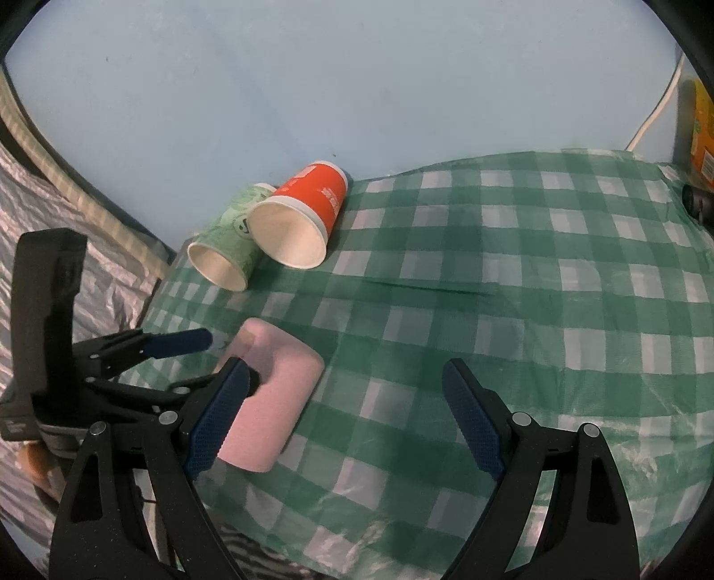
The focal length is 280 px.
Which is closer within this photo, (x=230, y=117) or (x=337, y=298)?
(x=337, y=298)

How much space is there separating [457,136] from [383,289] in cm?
18.9

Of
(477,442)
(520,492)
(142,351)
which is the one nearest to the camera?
(520,492)

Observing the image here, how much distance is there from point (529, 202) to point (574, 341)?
13.6 centimetres

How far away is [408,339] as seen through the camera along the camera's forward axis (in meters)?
0.196

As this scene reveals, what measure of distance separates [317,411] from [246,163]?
33.3 centimetres

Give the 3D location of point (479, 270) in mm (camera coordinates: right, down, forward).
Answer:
(104, -16, 198)

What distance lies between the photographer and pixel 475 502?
0.371ft

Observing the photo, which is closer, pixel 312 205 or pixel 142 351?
pixel 142 351

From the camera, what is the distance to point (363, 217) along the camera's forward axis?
0.956 ft

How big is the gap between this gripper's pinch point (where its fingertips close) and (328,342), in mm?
97

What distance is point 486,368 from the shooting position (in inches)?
6.21

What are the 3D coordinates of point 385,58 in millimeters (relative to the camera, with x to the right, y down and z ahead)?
(37, -221, 191)

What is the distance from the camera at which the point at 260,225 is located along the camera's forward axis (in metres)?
0.272

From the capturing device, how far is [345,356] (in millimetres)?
211

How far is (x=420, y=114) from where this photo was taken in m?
0.238

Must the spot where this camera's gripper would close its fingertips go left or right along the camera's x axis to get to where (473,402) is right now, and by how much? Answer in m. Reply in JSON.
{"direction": "right", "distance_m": 0.042}

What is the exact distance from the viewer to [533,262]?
0.177 meters

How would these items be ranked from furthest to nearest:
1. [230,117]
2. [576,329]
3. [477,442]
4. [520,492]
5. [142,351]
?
[230,117]
[142,351]
[576,329]
[477,442]
[520,492]

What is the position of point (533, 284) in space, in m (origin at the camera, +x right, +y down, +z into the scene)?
(0.137, -0.004, 0.169)

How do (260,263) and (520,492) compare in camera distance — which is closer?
(520,492)

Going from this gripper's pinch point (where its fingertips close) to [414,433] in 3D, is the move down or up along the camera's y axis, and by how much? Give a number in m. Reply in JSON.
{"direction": "down", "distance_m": 0.055}

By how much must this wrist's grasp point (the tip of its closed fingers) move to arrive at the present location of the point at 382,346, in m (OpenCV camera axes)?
(0.026, 0.006, 0.072)

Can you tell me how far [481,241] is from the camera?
21.0cm

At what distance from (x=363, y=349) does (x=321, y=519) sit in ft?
0.445

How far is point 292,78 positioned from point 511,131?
0.240 metres

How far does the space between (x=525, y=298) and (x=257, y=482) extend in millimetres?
251
